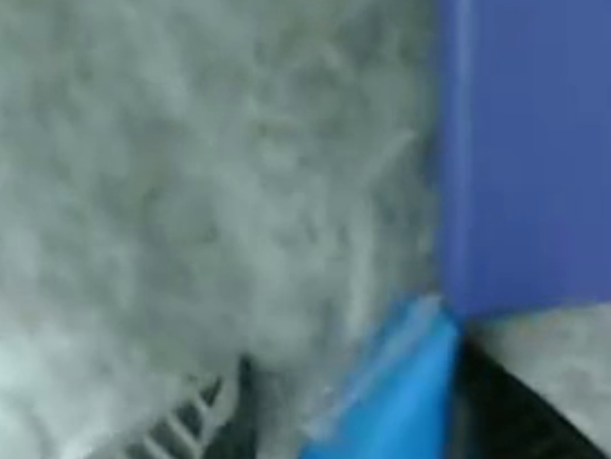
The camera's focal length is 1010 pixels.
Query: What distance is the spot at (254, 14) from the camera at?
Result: 9.8 cm.
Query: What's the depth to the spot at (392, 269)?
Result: 11.2 cm.
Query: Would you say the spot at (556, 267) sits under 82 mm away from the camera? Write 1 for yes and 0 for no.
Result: 0
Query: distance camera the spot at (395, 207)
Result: 10.8 cm.
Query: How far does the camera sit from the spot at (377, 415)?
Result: 10.9 cm.
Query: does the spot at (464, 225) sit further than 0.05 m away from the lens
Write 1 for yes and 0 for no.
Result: 1
